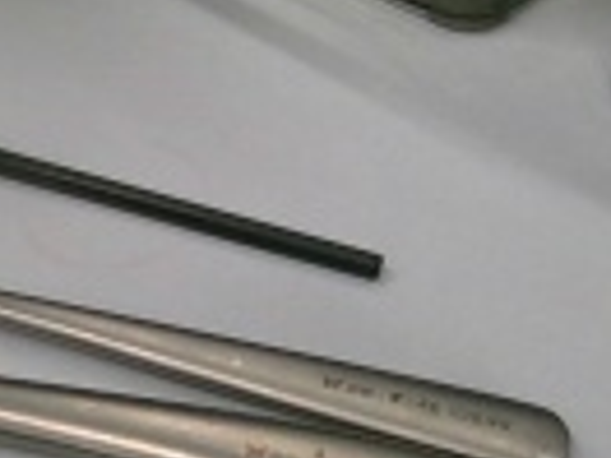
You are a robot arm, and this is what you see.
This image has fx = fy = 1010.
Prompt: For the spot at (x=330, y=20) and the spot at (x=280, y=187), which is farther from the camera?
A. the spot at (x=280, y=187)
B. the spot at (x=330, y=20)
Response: B.

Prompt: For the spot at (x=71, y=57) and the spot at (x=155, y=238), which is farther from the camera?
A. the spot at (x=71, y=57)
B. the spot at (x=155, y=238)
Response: A.

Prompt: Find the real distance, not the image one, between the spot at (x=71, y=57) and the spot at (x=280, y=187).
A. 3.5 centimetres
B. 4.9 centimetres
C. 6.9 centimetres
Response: C.

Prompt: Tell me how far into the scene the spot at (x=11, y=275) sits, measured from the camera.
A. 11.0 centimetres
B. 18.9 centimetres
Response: B.

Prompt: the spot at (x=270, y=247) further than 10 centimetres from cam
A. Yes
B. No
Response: A.

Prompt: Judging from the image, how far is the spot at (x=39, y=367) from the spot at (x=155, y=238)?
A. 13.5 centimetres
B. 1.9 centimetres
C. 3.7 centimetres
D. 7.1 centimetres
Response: C.

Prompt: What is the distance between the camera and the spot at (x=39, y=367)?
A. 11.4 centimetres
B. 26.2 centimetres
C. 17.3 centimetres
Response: C.

